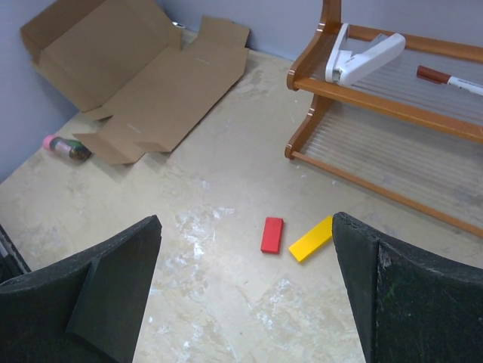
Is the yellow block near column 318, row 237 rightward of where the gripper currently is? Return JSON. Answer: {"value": true}
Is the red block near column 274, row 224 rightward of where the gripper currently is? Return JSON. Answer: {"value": true}
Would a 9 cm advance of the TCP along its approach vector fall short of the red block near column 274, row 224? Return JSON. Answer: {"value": true}
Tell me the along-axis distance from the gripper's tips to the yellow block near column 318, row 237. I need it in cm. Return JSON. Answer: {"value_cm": 14.5}
